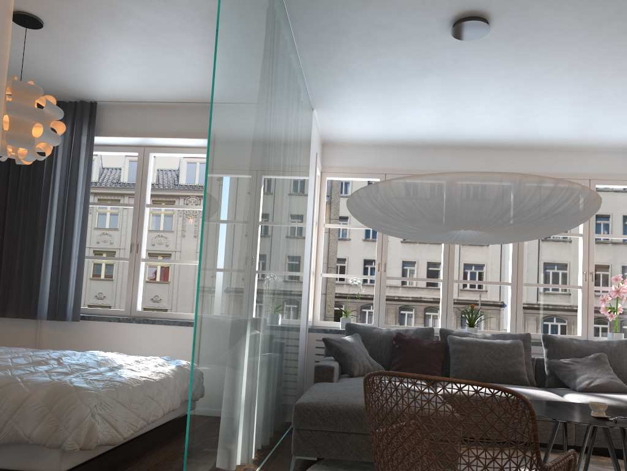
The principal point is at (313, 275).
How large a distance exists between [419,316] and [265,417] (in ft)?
189

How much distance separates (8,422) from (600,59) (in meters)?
4.17

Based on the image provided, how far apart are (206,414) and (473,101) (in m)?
3.62

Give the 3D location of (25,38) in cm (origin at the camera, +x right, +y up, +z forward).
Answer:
(-193, 159, 363)

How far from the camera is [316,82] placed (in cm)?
436

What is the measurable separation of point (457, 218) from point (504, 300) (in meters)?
56.0

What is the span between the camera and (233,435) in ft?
8.31

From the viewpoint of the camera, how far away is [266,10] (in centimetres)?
280

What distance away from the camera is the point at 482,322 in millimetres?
56307

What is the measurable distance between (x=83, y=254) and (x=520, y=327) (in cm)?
426

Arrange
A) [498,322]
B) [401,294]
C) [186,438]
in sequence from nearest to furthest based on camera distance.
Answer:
[186,438] < [498,322] < [401,294]

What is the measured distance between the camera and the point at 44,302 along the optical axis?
16.1ft

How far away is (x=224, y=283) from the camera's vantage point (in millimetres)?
2251

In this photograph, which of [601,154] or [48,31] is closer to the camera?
[48,31]

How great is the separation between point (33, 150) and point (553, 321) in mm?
53553

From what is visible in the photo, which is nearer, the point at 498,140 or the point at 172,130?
the point at 172,130

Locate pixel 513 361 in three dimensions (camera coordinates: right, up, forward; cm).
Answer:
(171, -73, 464)

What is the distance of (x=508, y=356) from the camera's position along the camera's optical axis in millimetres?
4671

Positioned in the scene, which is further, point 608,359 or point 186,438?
point 608,359

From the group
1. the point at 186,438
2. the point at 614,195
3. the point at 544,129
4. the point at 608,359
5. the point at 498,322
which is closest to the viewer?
the point at 186,438

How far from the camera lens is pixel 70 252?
192 inches

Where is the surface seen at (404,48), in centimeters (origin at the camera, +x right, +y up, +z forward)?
(63, 157, 374)

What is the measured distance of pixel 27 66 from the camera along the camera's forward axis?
4.37 metres
